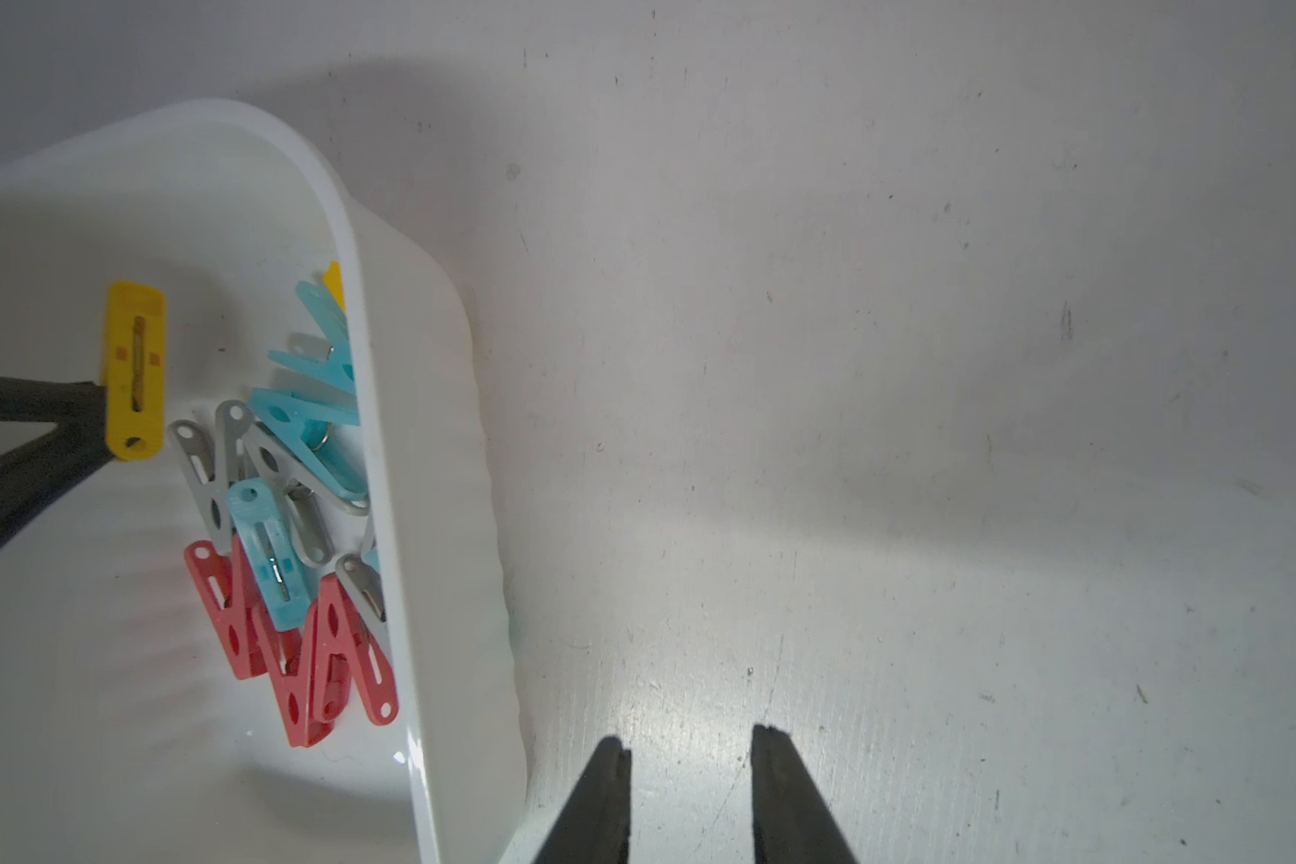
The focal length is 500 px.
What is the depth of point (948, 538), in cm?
15.1
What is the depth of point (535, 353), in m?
0.174
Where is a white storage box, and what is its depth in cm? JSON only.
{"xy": [144, 783], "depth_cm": 18.1}
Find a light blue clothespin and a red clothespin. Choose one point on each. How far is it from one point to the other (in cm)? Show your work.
Light blue clothespin: at (254, 507), depth ~ 18.0 cm
Red clothespin: at (224, 581), depth ~ 19.8 cm
Difference in the image plane ~ 3.9 cm
Depth difference = 19.8 - 18.0 = 1.8 cm
Straight-line distance = sqrt(difference in the image plane**2 + depth difference**2) = sqrt(3.9**2 + 1.8**2) = 4.3 cm
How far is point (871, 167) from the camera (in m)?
0.151
